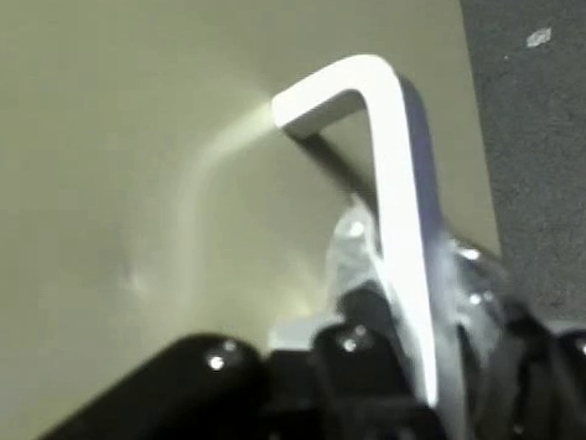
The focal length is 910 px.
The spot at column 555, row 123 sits 164 cm from the camera.
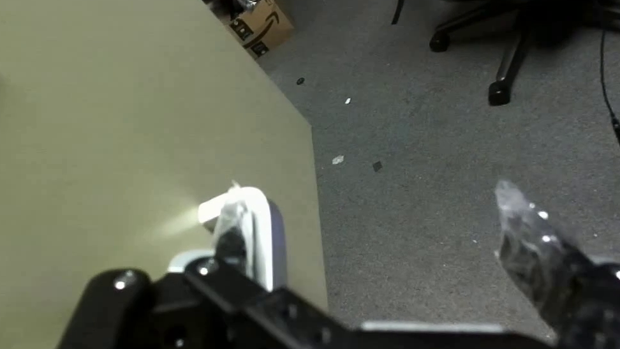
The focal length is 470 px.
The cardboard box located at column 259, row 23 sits 245 cm from the camera.
